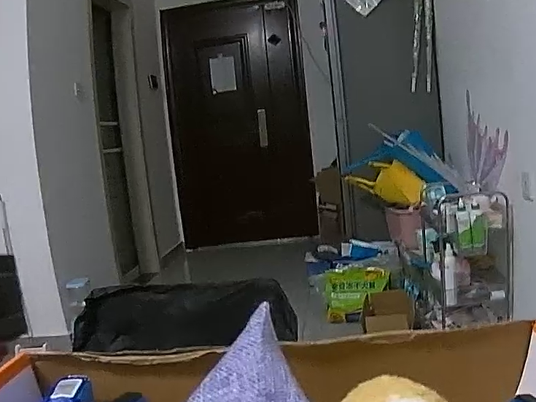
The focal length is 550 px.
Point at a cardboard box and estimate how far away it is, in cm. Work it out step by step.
Pixel: (387, 311)
Endpoints: (363, 313), (414, 308)
Size in pixels = sqrt((414 - 363)^2 + (313 - 308)^2) = 51 px
Real size: about 19.5 cm
Depth = focal length * real size / size in pixels = 550 * 19.5 / 51 = 210.3 cm
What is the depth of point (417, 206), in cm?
224.6
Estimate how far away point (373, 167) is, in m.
2.620
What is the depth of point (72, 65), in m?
2.666
